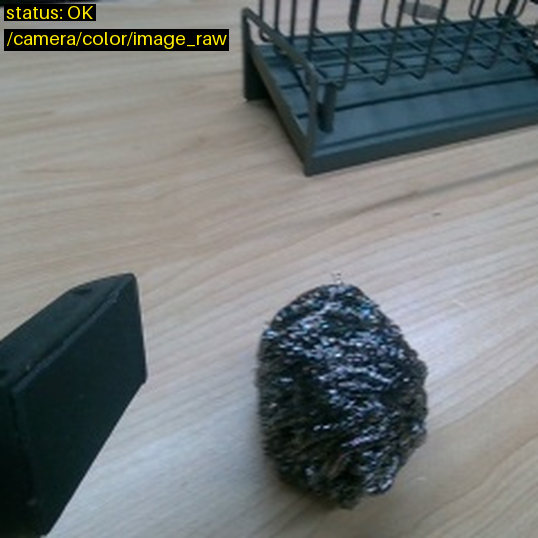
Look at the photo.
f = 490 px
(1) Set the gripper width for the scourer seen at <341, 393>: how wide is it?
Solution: 5.3 cm
